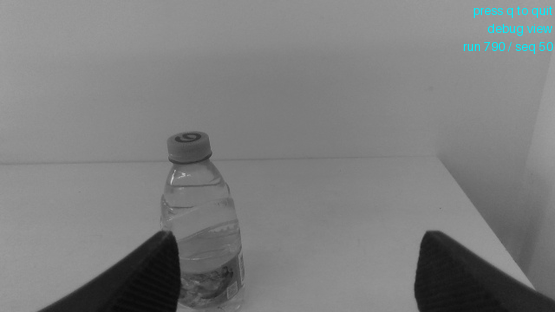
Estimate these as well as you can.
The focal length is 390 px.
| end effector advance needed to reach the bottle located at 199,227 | 0.170 m |
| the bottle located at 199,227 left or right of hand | Left |
